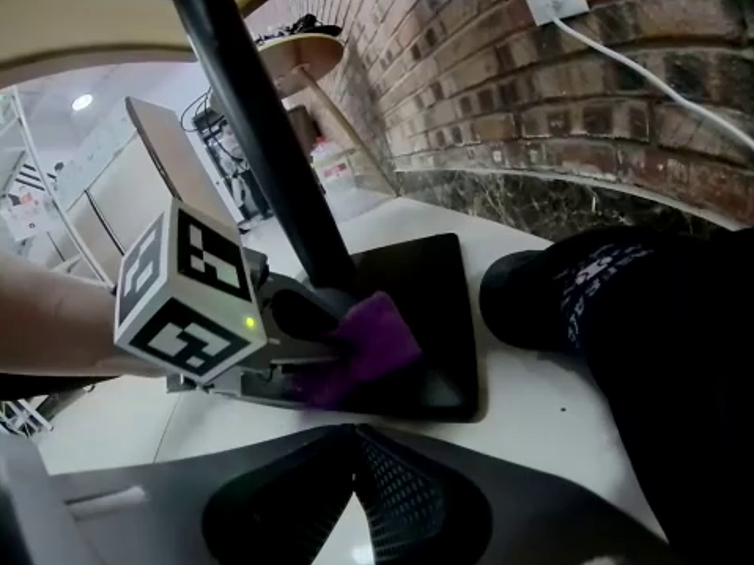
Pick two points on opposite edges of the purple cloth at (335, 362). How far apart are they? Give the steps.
Physical span ≈ 12.9 cm
Edge pixels: (296, 385), (404, 322)
Span in the image = √((404 − 296)² + (385 − 322)²) = 125 px
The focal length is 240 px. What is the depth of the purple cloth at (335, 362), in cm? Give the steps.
Depth = focal length × physical span ÷ span in the image = 240 × 12.9 ÷ 125 = 24.8 cm
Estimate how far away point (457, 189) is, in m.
0.59
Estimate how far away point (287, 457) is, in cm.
7.2
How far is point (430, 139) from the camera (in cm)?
59.6
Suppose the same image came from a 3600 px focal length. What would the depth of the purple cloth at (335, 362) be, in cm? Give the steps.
Depth = focal length × physical span ÷ span in the image = 3600 × 12.9 ÷ 125 = 371.5 cm
